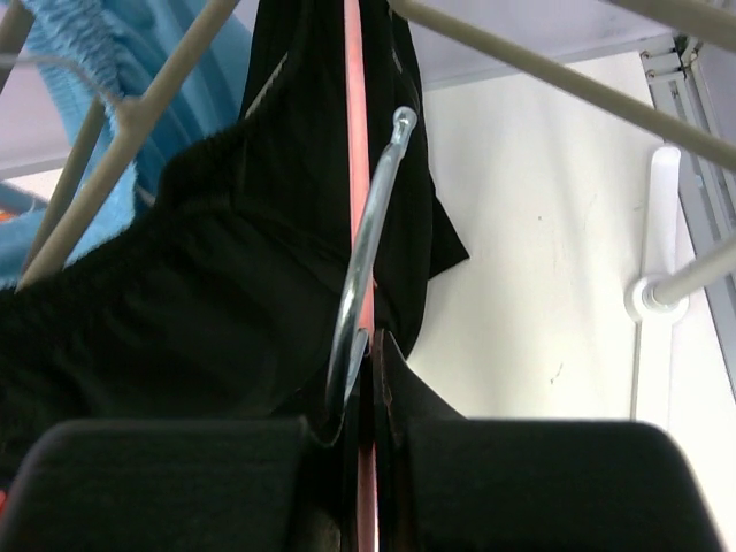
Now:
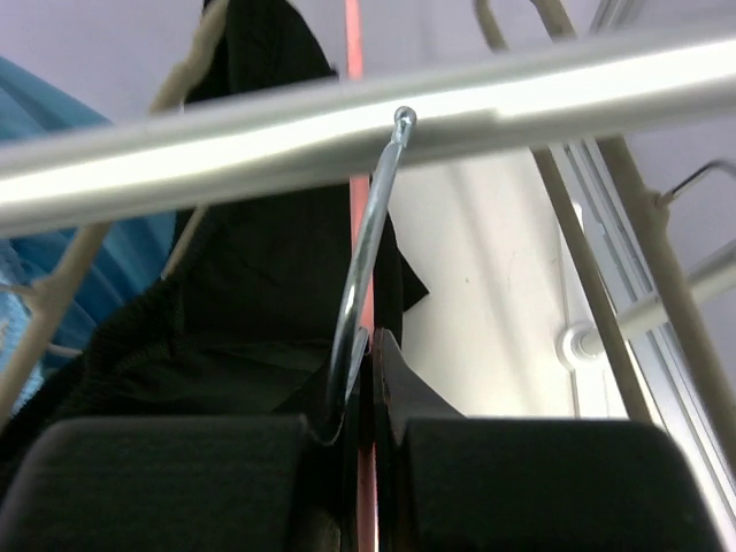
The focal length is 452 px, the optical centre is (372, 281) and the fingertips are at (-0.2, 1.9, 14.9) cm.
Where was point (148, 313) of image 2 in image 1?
[216, 162]
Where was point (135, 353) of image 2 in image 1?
[200, 198]
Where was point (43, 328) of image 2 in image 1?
[126, 147]
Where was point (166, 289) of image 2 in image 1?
[233, 142]
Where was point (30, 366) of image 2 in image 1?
[111, 185]
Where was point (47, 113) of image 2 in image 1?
out of view
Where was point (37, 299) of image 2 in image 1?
[125, 117]
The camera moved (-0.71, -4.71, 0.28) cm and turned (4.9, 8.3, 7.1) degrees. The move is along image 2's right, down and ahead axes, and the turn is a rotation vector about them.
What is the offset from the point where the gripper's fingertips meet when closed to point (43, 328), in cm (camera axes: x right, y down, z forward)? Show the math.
Same point in image 1: (126, 147)
Lens distortion: small
Corrected for the turn = (126, 147) rotated by (-4.9, -8.3, -7.1) degrees = (25, 215)
Disparity in y = 215 − 328 = -113 px
Pixels from centre = 215 − 281 = -66 px
Depth = (focal length × move down − pixels from centre × move ahead) / disparity = (452 × (-4.71) − (-66) × 0.28) / (-113) = (-2128.92 − (-18.48)) / (-113) = -2110.44 / (-113) = 18.7 cm
Right of the camera ≈ -13.8 cm
Down from the camera ≈ 2.0 cm
Offset = (right, down, depth) − fingertips = (-13.8, 2.0, 18.7) − (-0.2, 1.9, 14.9) = (-13.6, 0.1, 3.8) cm
Would the fingertips close on that exact spot? no
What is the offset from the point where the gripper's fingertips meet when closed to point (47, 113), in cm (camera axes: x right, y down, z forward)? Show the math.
Same point in image 1: out of view, so can't triangulate
Depth ≈ 27.7 cm
Right of the camera ≈ -20.2 cm
Down from the camera ≈ -10.4 cm
Offset = (right, down, depth) − fingertips = (-20.2, -10.4, 27.7) − (-0.2, 1.9, 14.9) = (-20.0, -12.3, 12.8) cm
Would the fingertips close on that exact spot? no
